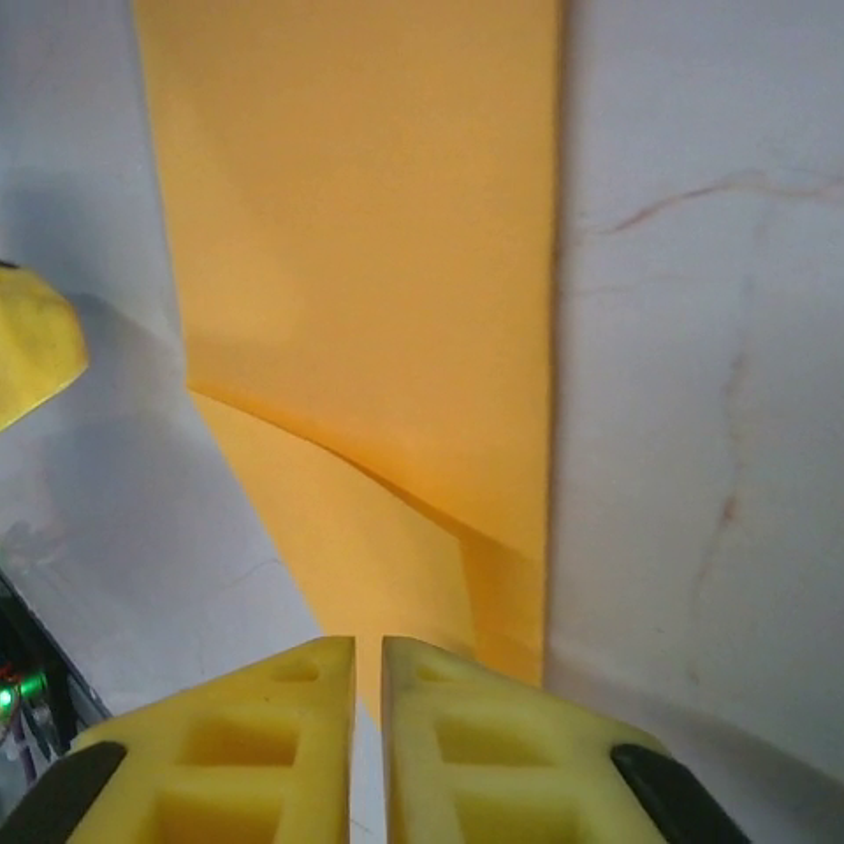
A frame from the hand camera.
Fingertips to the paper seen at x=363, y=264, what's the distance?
6.1 centimetres
